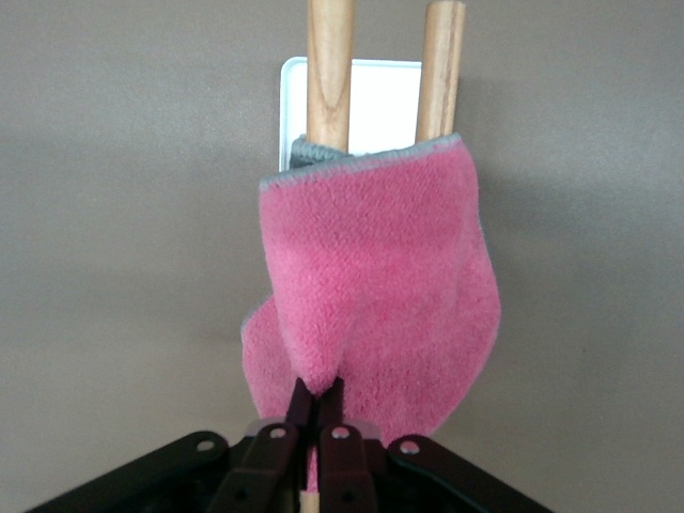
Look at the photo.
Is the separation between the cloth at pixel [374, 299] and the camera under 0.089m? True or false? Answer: false
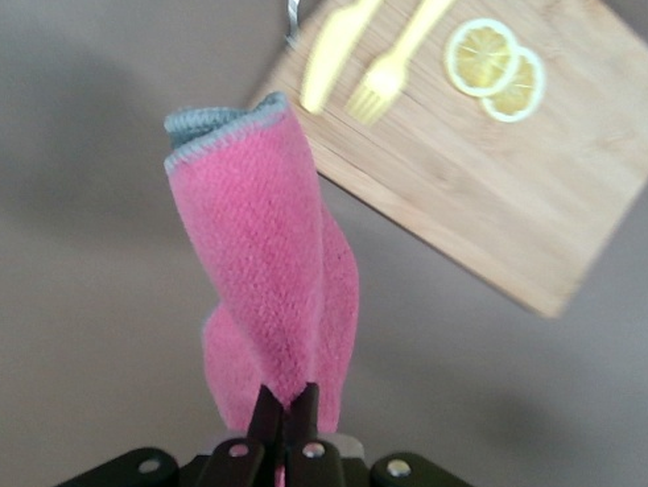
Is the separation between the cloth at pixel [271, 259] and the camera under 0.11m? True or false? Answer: false
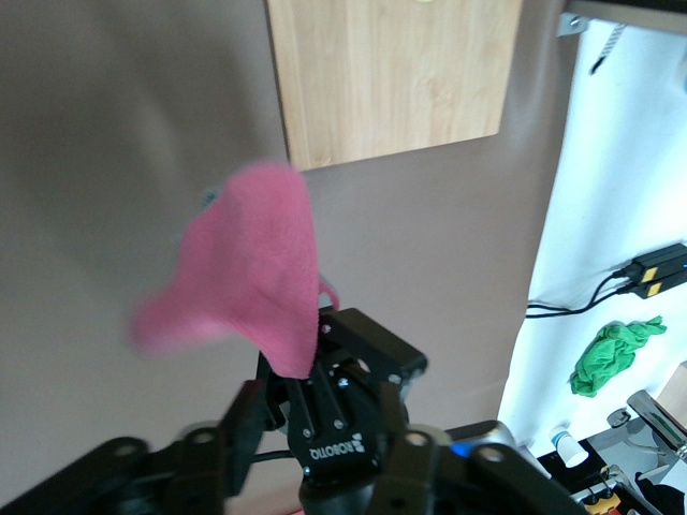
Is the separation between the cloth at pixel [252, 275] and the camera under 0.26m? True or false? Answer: true
